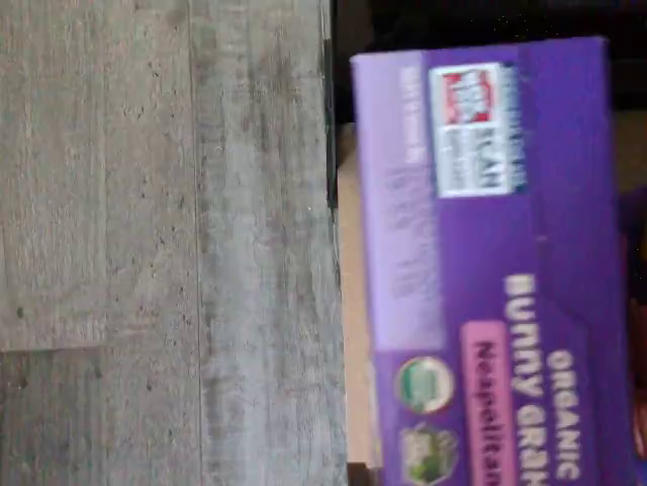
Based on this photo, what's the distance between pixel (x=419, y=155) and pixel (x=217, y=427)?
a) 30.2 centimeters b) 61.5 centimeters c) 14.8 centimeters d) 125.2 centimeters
a)

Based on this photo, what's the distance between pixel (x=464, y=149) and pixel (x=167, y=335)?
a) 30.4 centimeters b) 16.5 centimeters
a)

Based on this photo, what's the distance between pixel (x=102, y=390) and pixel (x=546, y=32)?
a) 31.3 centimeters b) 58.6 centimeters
a)

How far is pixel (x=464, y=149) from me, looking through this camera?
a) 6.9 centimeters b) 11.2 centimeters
b)

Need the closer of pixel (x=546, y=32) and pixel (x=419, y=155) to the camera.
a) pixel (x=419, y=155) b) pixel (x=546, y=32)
a)

